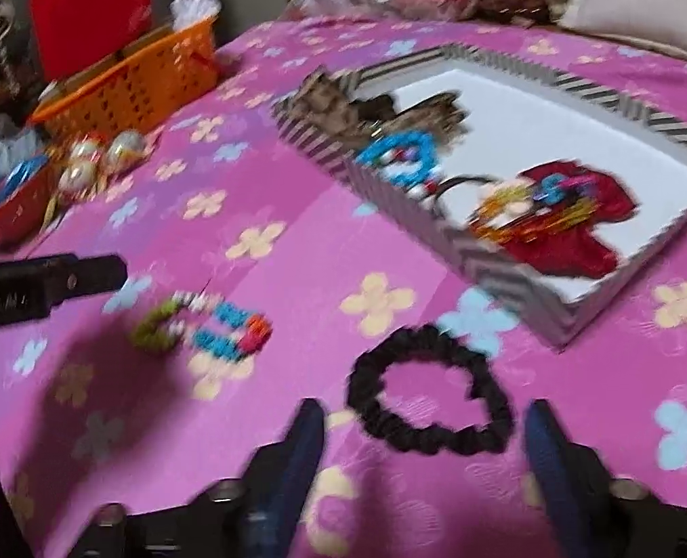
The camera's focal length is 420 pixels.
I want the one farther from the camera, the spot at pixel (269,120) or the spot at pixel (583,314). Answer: The spot at pixel (269,120).
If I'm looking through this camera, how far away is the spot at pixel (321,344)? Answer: Approx. 20.9 cm.
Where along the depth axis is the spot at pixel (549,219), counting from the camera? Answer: Approx. 20.7 cm.
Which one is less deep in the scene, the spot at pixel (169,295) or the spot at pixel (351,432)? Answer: The spot at pixel (351,432).
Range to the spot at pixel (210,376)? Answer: Approx. 21.0 cm.
